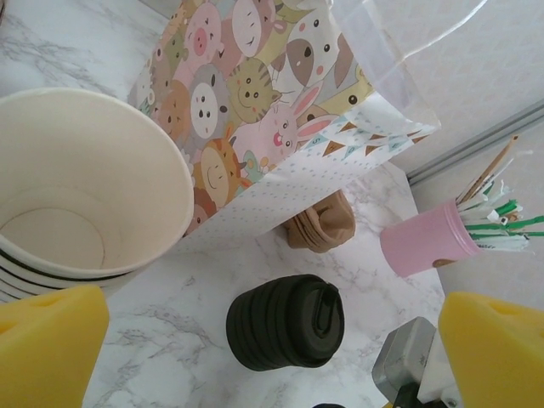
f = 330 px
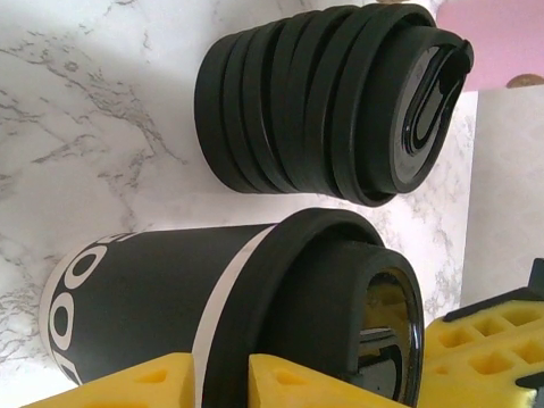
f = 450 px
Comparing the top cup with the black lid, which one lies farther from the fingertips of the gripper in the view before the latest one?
The black lid.
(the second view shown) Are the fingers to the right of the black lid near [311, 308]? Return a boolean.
False
